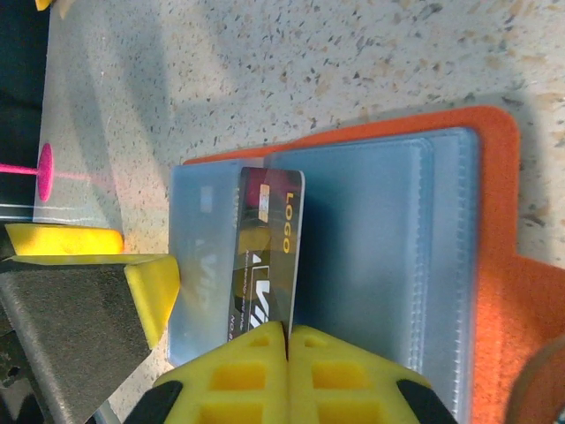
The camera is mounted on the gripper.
The range offset of the point at (x=79, y=310) beyond the point at (x=510, y=337) is 43 millimetres.
Along the optical axis, the point at (x=261, y=74) is offset behind the point at (x=418, y=365) by 62 millimetres.
From the lens, the point at (x=327, y=287) is about 93 millimetres away.
The point at (x=387, y=247) has a depth from the camera of 80 millimetres.
Measured from the camera, the point at (x=525, y=41) is 73 millimetres away.
